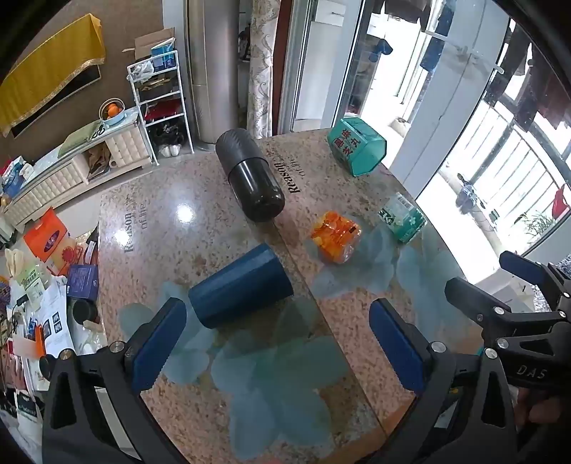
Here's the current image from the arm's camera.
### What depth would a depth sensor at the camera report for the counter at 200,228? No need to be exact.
~0.35 metres

